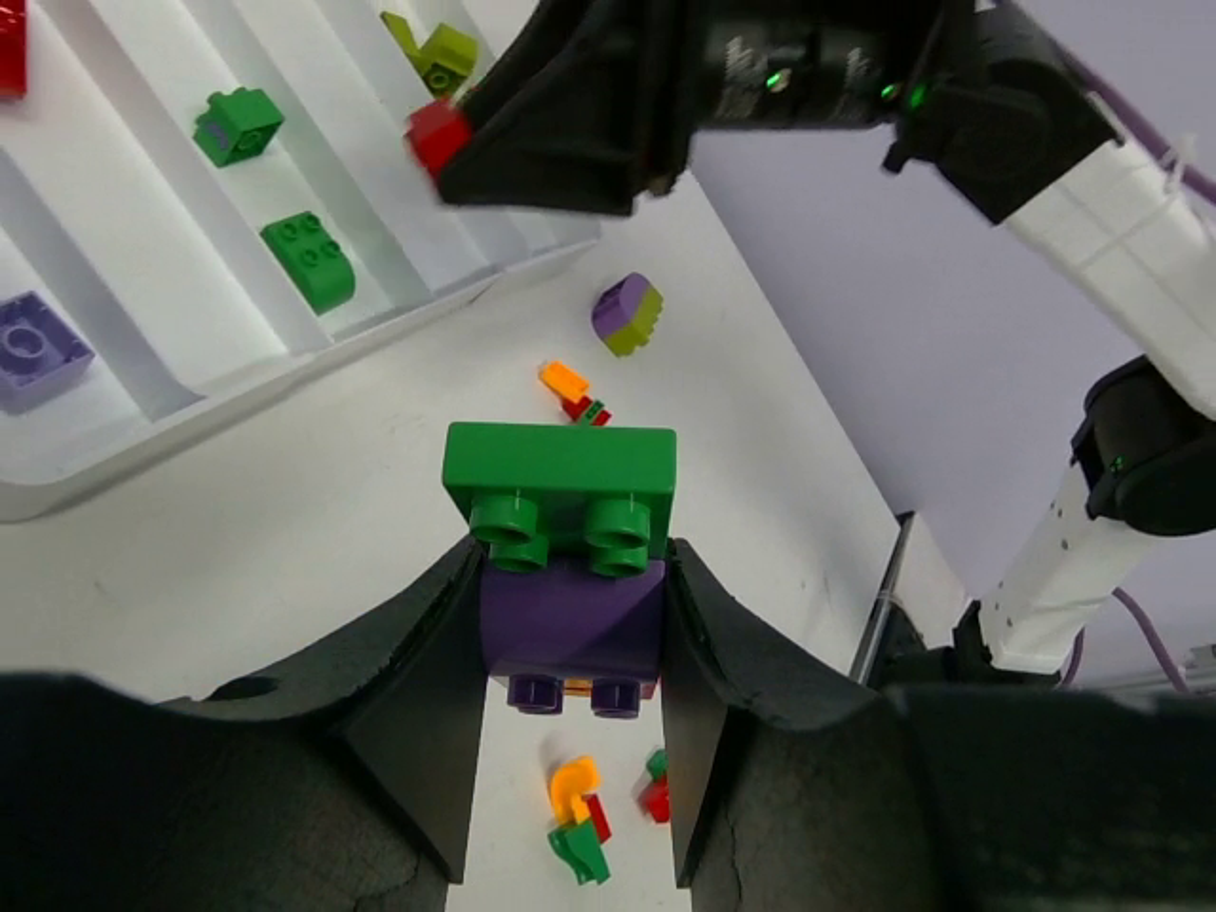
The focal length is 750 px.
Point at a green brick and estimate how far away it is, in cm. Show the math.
Position in the image: (538, 489)
Endpoints: (451, 495), (672, 504)
Span in pixels = √((672 - 451)² + (504 - 495)²) = 221 px
Real span ≈ 3.0 cm
Depth = focal length × real span / span in pixels = 750 × 3.0 / 221 = 10.2 cm
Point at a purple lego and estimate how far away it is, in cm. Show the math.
Position in the image: (44, 356)
Endpoints: (47, 304), (47, 399)
Span in pixels = 399 - 304 = 95 px
Real span ≈ 3.7 cm
Depth = focal length × real span / span in pixels = 750 × 3.7 / 95 = 29.2 cm
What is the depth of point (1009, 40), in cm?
28.8
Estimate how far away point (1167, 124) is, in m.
0.66
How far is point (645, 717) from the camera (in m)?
0.47
